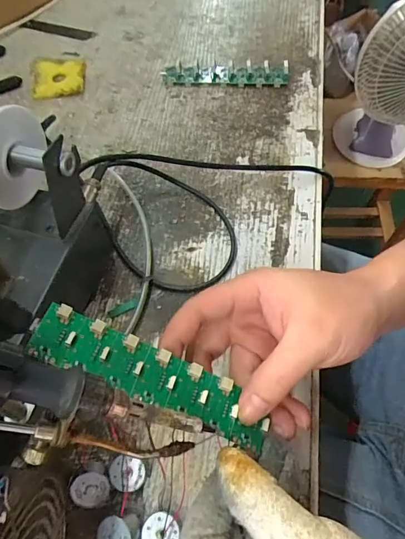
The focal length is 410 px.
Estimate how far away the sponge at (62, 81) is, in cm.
47.0
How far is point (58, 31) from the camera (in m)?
0.511
